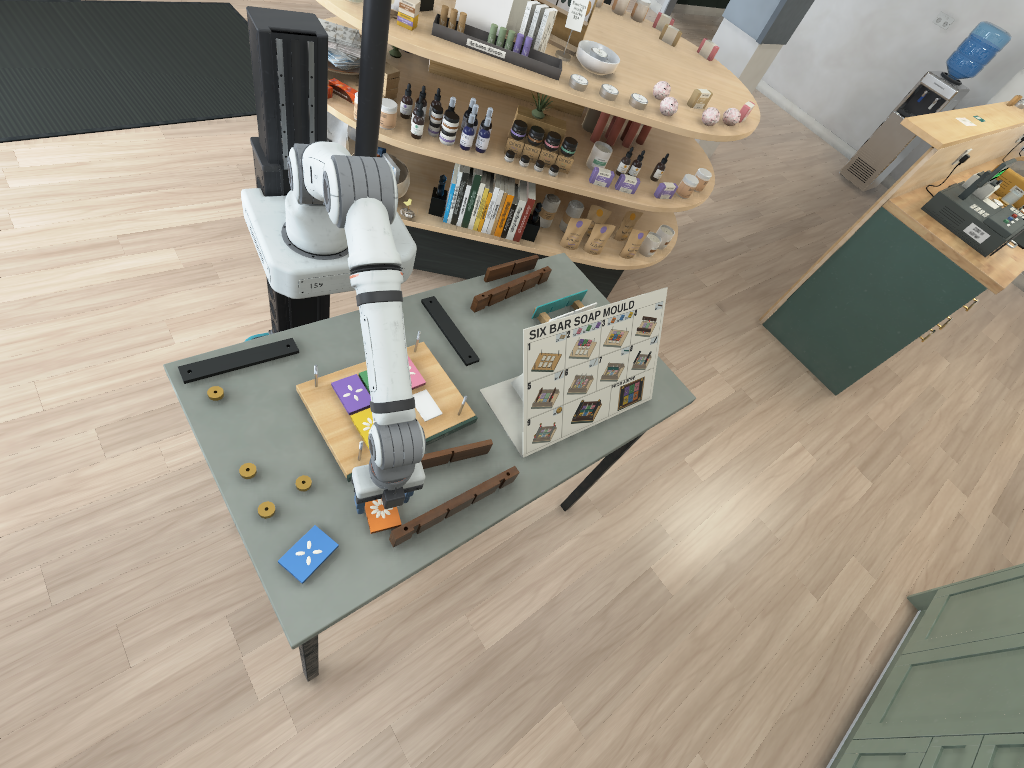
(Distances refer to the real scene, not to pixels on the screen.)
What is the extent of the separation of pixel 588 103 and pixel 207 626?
2015mm

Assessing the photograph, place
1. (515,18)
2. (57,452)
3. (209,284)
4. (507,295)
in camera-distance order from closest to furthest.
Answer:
(507,295), (57,452), (515,18), (209,284)

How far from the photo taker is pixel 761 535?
2216 millimetres

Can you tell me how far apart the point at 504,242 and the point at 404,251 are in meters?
1.016

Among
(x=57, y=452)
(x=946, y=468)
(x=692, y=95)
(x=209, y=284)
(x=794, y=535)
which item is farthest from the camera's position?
(x=946, y=468)

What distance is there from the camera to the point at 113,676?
4.380 ft

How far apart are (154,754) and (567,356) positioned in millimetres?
1422

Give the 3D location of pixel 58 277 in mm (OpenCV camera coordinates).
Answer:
(-1724, -405, 1941)

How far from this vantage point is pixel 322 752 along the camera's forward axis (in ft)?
4.497

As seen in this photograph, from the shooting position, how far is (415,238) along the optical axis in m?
2.376

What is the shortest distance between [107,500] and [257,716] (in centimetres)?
79.4

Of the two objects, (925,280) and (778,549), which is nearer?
(778,549)

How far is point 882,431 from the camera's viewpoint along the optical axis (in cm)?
288.4

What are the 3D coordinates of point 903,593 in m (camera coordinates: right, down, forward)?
(1.734, 0.928, 2.262)

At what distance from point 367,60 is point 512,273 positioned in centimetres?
61.1

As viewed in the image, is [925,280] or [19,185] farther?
[925,280]

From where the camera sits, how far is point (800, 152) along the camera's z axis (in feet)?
16.628

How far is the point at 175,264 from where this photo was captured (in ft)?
6.990

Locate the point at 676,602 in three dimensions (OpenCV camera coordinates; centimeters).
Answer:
(61.8, 82.1, 192.0)

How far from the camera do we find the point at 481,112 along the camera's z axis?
2120mm

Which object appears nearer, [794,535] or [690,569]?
[690,569]

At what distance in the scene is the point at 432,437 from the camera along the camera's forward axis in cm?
105.6

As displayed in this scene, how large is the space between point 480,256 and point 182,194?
4.599 feet
